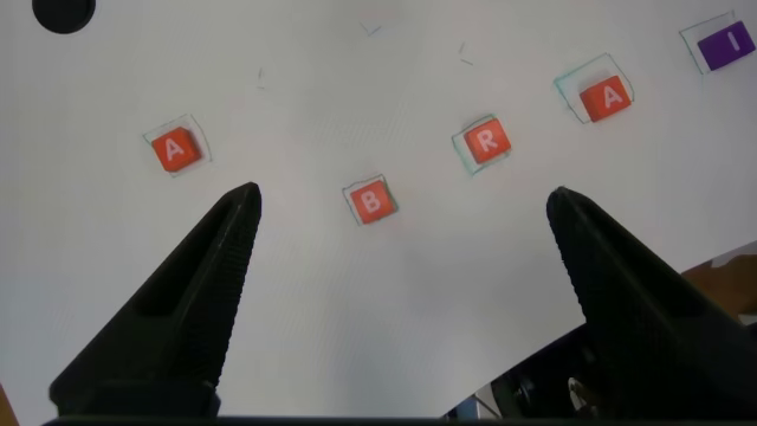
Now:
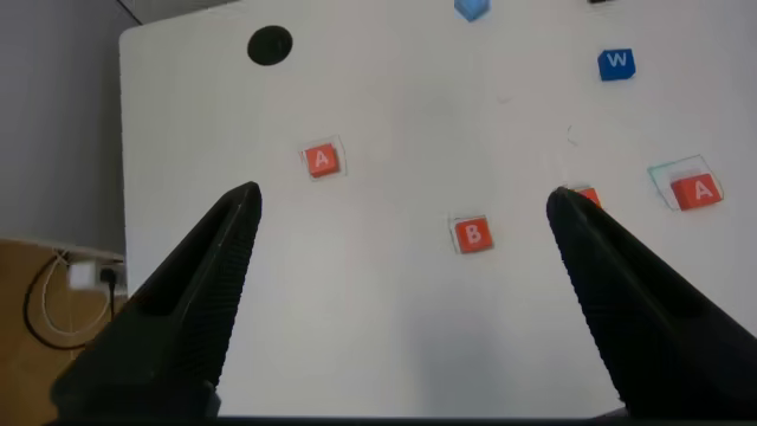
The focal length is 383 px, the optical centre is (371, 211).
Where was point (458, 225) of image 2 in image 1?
[352, 195]
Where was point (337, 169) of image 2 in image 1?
[199, 157]
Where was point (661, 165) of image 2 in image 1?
[567, 73]
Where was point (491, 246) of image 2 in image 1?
[394, 210]
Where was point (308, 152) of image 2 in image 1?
[154, 143]
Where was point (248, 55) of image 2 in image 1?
[40, 22]
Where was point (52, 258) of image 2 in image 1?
out of view
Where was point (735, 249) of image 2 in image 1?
[647, 154]
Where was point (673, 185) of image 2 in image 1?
[582, 95]
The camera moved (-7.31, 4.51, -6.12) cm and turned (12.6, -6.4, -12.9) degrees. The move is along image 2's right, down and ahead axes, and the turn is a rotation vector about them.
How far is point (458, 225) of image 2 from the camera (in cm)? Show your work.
In image 1: (352, 195)
Lens distortion: small
With the camera's turn undone = (352, 195) rotated by (-12.6, 6.4, 12.9) degrees = (389, 280)
Parallax in x = 389 - 458 = -69 px
Pixels from centre = 389 - 371 = 18 px
Depth = (focal length * move right - pixels from centre * move ahead) / parallax = (383 * (-7.31) - 18 * (-6.12)) / (-69) = (-2799.73 - (-110.16)) / (-69) = -2689.57 / (-69) = 39.0 cm
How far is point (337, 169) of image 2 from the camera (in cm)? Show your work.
In image 1: (199, 157)
Lens distortion: small
With the camera's turn undone = (199, 157) rotated by (-12.6, 6.4, 12.9) degrees = (256, 211)
Parallax in x = 256 - 337 = -81 px
Pixels from centre = 256 - 371 = -115 px
Depth = (focal length * move right - pixels from centre * move ahead) / parallax = (383 * (-7.31) - (-115) * (-6.12)) / (-81) = (-2799.73 - 703.8) / (-81) = -3503.53 / (-81) = 43.3 cm
